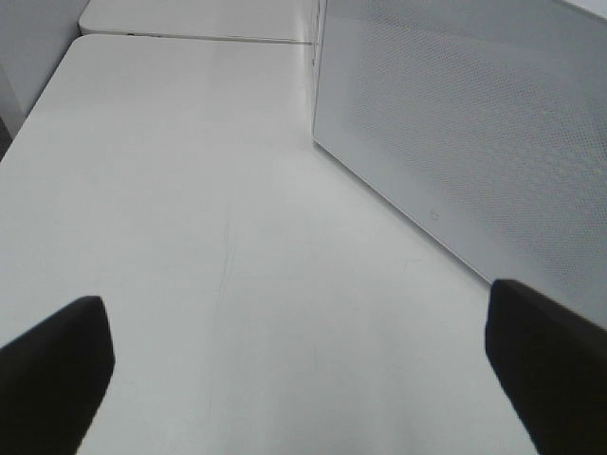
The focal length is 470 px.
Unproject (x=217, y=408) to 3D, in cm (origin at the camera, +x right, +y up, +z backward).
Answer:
(-6.2, -14.9, -34.9)

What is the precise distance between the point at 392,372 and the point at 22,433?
327mm

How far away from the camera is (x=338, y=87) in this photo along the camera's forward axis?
0.482 metres

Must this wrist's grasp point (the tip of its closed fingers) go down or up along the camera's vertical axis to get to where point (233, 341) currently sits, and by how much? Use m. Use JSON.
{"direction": "down", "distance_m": 0.079}

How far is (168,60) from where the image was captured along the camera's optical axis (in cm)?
67.7

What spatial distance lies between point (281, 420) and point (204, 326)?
10.0cm

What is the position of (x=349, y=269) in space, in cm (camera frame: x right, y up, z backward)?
(4.5, -5.9, -43.9)

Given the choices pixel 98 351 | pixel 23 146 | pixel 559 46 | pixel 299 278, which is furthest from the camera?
pixel 23 146

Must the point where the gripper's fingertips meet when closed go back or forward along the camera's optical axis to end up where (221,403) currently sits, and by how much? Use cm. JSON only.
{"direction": "forward", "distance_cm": 23.1}

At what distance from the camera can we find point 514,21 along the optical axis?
314 millimetres

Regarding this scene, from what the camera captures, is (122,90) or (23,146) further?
(122,90)

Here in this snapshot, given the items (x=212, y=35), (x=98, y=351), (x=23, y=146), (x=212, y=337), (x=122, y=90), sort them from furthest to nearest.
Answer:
(x=212, y=35)
(x=122, y=90)
(x=23, y=146)
(x=212, y=337)
(x=98, y=351)

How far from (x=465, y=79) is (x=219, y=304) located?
0.273 m

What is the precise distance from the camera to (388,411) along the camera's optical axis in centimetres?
35.3

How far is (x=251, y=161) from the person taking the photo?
537mm

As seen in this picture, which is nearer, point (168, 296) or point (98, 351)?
point (98, 351)

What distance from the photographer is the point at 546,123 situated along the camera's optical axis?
12.85 inches

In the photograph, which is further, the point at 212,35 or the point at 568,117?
the point at 212,35

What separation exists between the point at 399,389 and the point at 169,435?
0.174 m

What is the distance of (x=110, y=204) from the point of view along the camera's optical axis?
484mm

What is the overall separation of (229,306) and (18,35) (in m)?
0.442

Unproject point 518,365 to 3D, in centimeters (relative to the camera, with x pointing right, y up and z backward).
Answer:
(4.9, -3.6, -10.8)

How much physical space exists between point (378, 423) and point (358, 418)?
0.048 ft

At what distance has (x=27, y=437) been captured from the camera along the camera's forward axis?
8.6cm

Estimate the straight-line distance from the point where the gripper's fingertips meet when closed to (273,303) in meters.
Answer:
0.296

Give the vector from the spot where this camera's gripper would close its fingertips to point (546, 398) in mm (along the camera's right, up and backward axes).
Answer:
(51, -8, 23)

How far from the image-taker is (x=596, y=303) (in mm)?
358
